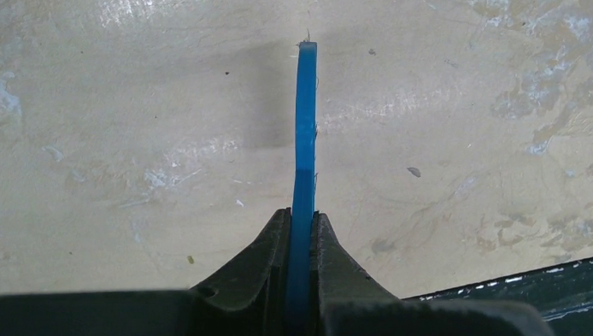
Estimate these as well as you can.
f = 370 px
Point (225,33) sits 249 millimeters from the camera.
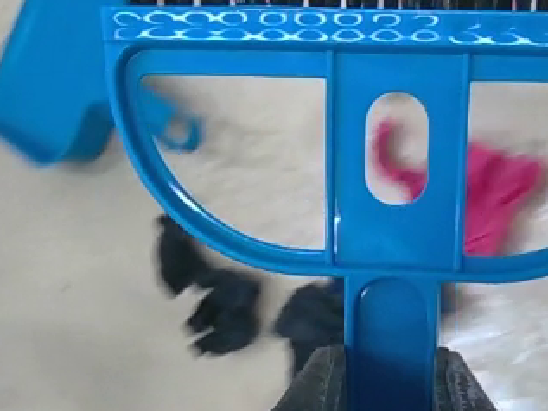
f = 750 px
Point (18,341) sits 462 millimeters from the camera.
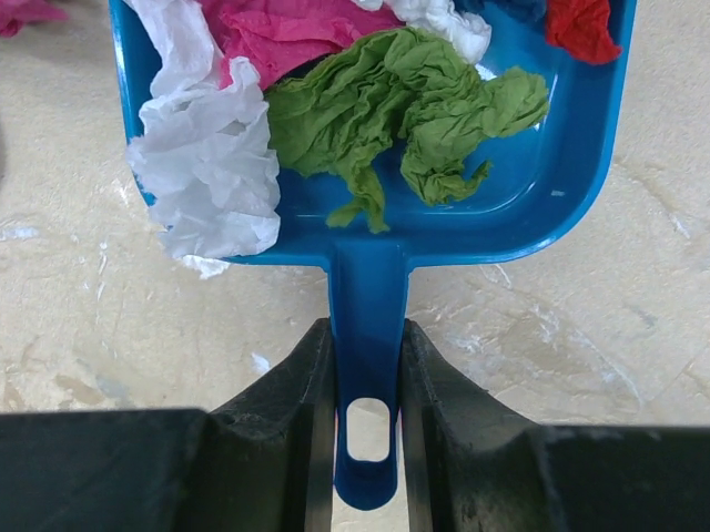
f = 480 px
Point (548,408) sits 196 millimeters from the camera.
